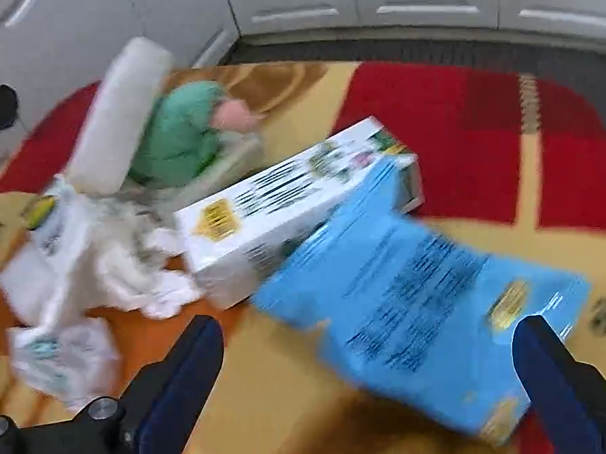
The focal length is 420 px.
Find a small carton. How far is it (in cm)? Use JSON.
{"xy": [239, 232], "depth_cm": 18.4}
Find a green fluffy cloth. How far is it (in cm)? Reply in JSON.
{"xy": [179, 146], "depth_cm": 22.5}
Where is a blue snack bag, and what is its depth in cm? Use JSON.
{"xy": [420, 311], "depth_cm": 15.3}
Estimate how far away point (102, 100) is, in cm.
18.1
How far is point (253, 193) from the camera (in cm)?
19.8
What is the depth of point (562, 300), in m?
0.148
